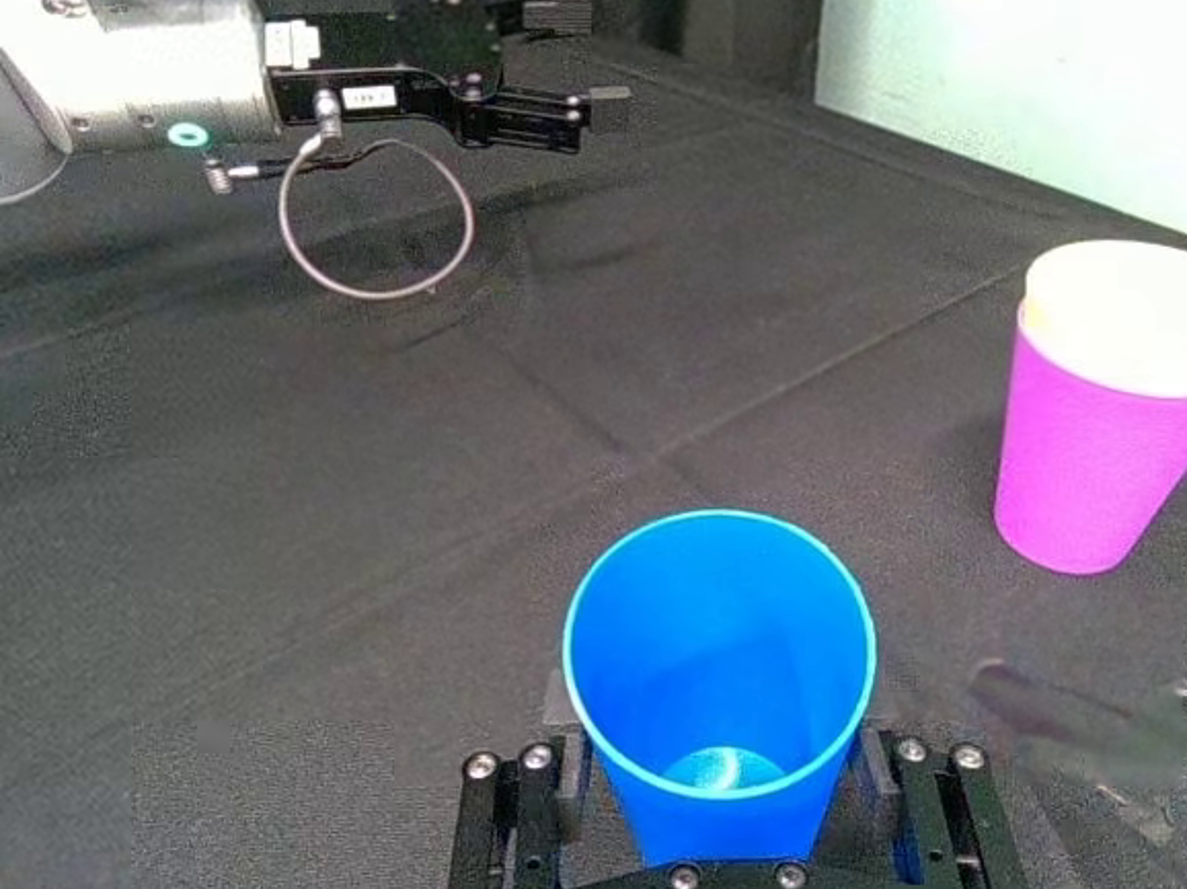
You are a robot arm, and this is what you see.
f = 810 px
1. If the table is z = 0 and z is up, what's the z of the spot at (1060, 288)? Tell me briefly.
Measured up from the table, the spot at (1060, 288) is at 94 mm.
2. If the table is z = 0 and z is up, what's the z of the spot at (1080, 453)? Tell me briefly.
The spot at (1080, 453) is 57 mm above the table.
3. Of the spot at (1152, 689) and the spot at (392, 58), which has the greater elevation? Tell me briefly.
Of the spot at (1152, 689) and the spot at (392, 58), the spot at (392, 58) is higher.
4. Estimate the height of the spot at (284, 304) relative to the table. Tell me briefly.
Relative to the table, the height of the spot at (284, 304) is 0 mm.
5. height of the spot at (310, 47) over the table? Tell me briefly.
The spot at (310, 47) is 128 mm above the table.
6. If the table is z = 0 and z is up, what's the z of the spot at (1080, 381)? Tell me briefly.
The spot at (1080, 381) is 81 mm above the table.
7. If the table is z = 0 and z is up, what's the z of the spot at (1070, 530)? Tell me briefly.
The spot at (1070, 530) is 23 mm above the table.
